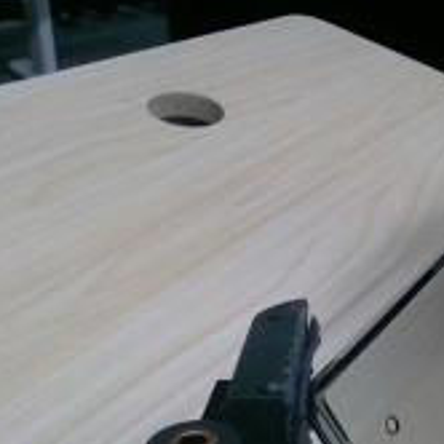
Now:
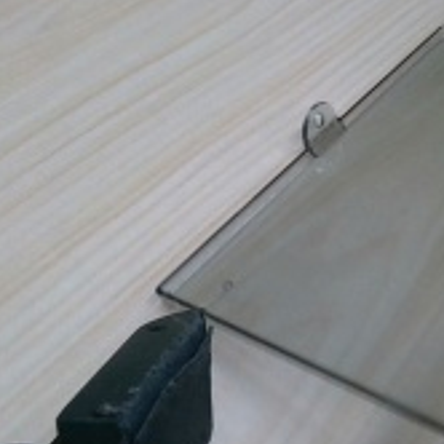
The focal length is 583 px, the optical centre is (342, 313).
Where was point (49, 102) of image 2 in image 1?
[92, 383]
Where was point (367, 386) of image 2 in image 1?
out of view
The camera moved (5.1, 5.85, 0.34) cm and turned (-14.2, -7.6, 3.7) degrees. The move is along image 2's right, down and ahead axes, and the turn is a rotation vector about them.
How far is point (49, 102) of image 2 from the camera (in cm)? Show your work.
In image 1: (92, 383)
Lens distortion: small
Corrected for the turn = (92, 383) rotated by (14.2, 7.6, -3.7) degrees = (180, 251)
Parallax in y = 251 - 102 = 149 px
Pixels from centre = 251 - 313 = -62 px
Depth = (focal length · move down - pixels from centre · move ahead) / parallax = (583 · 5.85 - (-62) · 0.34) / 149 = (3410.55 - (-21.08)) / 149 = 3431.63 / 149 = 23.0 cm
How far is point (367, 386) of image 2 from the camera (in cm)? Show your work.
In image 1: out of view, so can't triangulate
Estimated depth ≈ 17.2 cm
